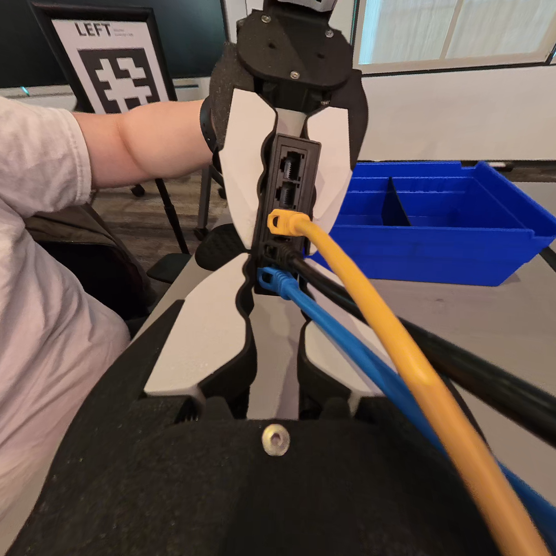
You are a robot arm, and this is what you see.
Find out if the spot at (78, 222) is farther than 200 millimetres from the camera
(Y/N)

Y

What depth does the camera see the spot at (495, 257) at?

The spot at (495, 257) lies at roughly 291 millimetres from the camera.

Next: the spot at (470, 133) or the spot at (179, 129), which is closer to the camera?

Of the spot at (470, 133) and the spot at (179, 129), the lower depth value goes to the spot at (179, 129).

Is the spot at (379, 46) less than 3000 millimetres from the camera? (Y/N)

Y

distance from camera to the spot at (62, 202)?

By my estimate, the spot at (62, 202) is 316 millimetres from the camera.

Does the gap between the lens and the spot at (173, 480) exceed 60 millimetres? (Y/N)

N

